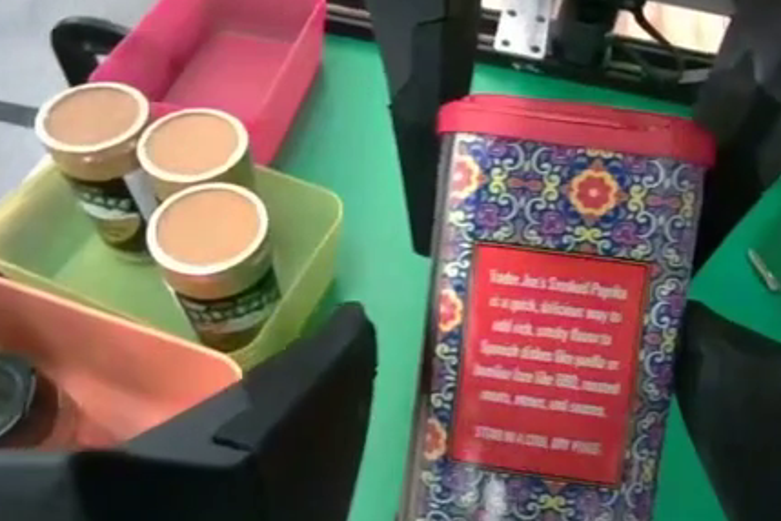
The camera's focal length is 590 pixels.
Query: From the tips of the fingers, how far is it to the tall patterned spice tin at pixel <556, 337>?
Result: ~0.6 inches
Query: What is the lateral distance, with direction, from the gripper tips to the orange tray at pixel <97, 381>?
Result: left: 9.0 inches
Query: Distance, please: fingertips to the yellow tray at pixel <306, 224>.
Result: ~12.7 inches
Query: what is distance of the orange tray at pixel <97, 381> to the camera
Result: ~13.5 inches
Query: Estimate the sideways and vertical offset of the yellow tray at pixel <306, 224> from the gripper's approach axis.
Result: left: 4.8 inches, down: 3.1 inches
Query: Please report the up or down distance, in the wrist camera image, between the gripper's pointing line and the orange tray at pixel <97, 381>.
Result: down: 5.7 inches
